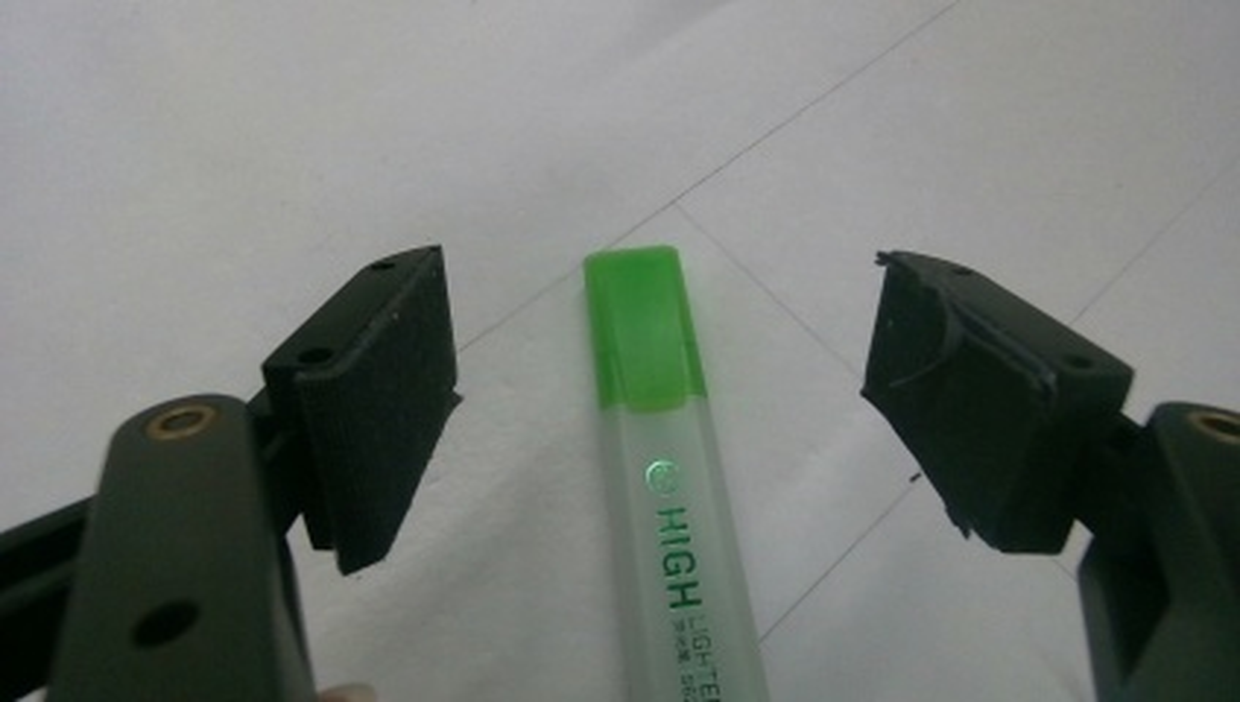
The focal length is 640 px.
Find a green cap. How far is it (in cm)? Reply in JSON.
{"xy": [647, 367], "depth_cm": 14.4}
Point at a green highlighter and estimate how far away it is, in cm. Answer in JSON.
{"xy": [691, 636], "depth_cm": 12.0}
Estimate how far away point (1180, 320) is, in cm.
16.6
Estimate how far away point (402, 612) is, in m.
0.13
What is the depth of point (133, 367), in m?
0.16
